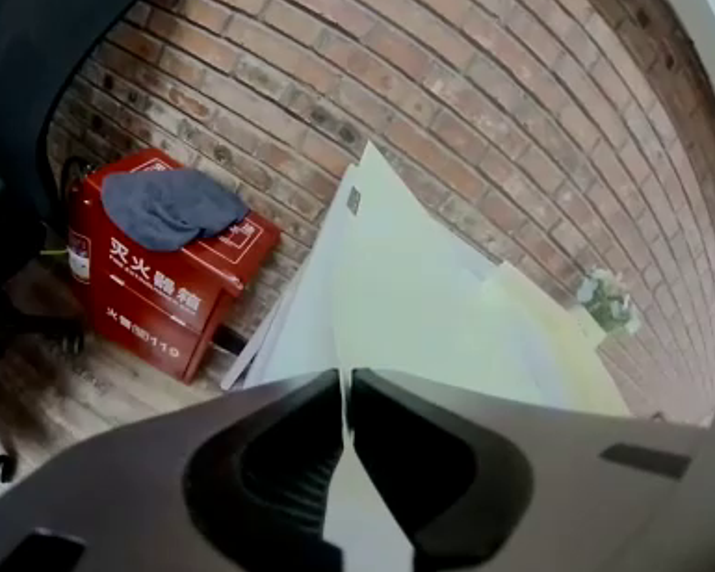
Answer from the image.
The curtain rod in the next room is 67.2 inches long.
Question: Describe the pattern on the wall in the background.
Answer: Rows of reddish-brown bricks

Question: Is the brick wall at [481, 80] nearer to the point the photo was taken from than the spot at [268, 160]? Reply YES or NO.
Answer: YES

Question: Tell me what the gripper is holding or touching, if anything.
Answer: The gripper's jaws appear to be pinching the edge of a pale sheet or board.

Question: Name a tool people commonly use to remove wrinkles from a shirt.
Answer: A clothes iron

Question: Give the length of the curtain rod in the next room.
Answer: 67.2 inches

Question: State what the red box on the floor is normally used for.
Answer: It is normally used to store fire extinguishers.

